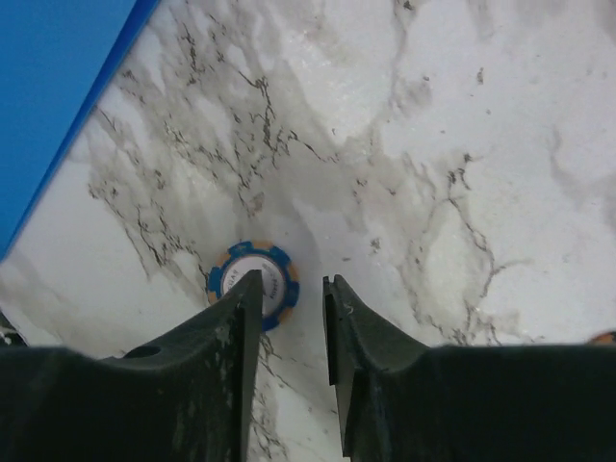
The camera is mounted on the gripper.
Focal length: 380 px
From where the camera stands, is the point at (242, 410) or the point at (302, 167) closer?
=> The point at (242, 410)
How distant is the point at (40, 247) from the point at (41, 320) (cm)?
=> 3.5cm
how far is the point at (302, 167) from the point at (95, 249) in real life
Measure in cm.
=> 10.0cm
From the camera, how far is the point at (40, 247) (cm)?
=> 16.9cm
